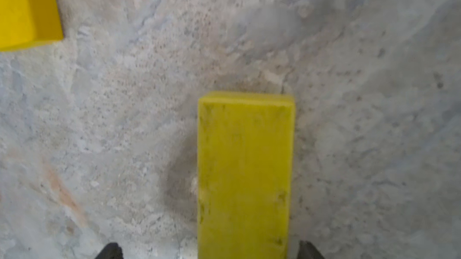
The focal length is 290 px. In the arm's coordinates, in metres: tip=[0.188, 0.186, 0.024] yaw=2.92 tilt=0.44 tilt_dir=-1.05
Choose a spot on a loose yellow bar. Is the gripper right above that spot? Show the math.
Loose yellow bar: at (245, 196)
Spot straight below the gripper: (206, 255)
Gap right in the picture ≈ 0.012 m
Gap up in the picture ≈ 0.021 m
Picture right, in the arm's axes = (cos(yaw), sin(yaw)) = (cos(2.92), sin(2.92)) = (-0.976, 0.220)
Picture up, in the arm's axes = (-sin(yaw), cos(yaw)) = (-0.220, -0.976)
Move = gap right × picture right + gap up × picture up = 0.012 × (-0.976, 0.220) + 0.021 × (-0.220, -0.976) = (-0.016, -0.018) m
Target = tip + move = (0.188, 0.186) + (-0.016, -0.018) = (0.172, 0.168) m
Length of the move = √((-0.016)² + (-0.018)²) = 0.024 m
Lined up (within 0.02 m)? 0.024 ≥ 0.02, so no
